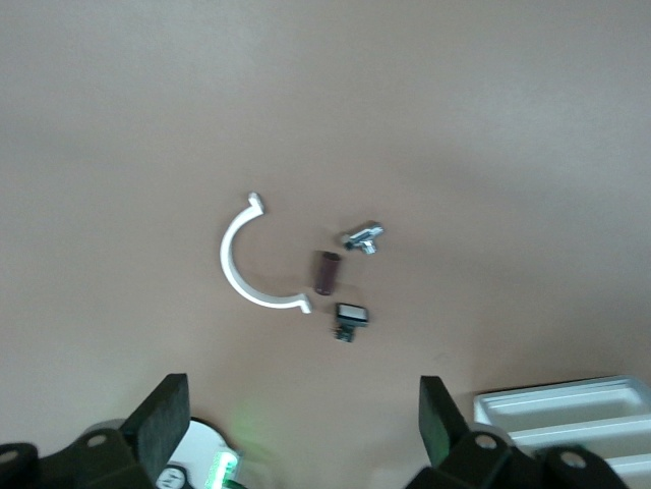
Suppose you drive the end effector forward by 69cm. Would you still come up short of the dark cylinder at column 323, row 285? No.
